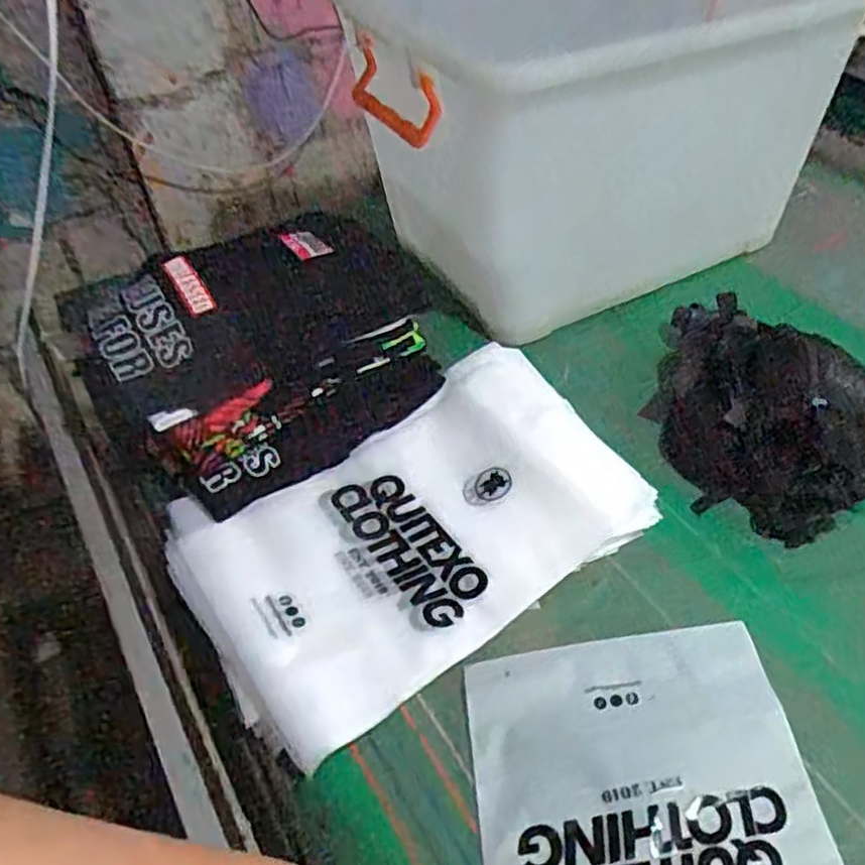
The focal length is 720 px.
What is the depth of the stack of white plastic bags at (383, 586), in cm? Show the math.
Edge pixels: (248, 726), (620, 455)
True size: about 43.5 cm
Size in pixels = sqrt((620 - 248)^2 + (726 - 455)^2) = 460 px
Distance from the camera = focal length * true size / size in pixels = 720 * 43.5 / 460 = 68.1 cm
